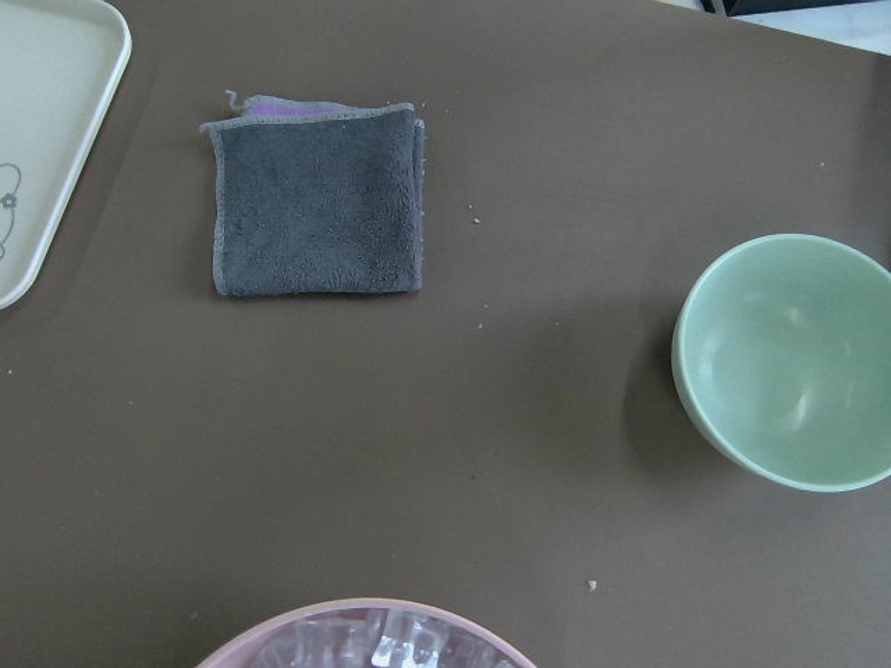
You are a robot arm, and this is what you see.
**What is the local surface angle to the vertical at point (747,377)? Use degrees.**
86°

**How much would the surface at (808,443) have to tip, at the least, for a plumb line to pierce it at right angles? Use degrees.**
50°

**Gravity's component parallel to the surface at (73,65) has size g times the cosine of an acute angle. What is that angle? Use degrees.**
89°

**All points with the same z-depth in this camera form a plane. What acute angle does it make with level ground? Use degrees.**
14°

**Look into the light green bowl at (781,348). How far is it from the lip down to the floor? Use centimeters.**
4.7 centimeters

